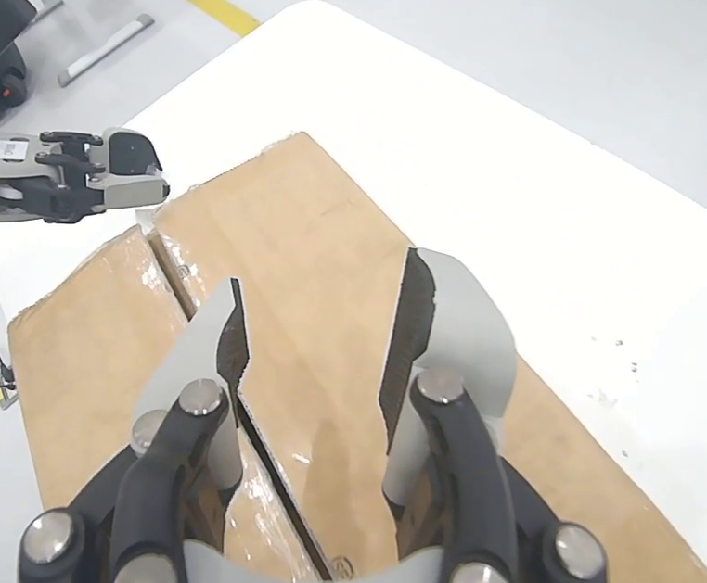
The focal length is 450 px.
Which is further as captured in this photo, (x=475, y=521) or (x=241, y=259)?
(x=241, y=259)

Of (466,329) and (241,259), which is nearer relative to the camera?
(466,329)

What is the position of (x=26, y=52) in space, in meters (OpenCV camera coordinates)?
(-1.431, -1.047, 1.765)

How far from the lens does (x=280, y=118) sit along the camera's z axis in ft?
1.76

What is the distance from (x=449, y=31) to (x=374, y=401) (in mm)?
1510

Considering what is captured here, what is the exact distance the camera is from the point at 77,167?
274 mm

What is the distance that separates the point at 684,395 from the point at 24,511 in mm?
1301

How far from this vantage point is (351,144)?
1.627 feet

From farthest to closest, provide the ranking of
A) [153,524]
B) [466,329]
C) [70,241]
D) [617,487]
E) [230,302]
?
[70,241] > [617,487] > [230,302] > [466,329] > [153,524]

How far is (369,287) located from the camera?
0.755 ft

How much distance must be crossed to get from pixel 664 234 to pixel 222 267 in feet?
1.21

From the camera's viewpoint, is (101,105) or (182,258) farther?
(101,105)

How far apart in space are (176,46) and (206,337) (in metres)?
1.85

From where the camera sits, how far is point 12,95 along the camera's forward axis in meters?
1.57

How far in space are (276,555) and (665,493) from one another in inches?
10.85

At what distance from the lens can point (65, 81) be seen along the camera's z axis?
1593 mm

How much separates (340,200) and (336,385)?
109 millimetres

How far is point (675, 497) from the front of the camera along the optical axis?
30.4 centimetres

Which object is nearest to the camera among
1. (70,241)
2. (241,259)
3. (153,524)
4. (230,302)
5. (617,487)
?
(153,524)

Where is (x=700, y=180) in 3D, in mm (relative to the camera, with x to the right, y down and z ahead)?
(827, -266, 1063)

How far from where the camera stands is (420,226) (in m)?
0.43

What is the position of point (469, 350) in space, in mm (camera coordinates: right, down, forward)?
(23, 12, 93)

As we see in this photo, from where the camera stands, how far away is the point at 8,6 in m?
0.22
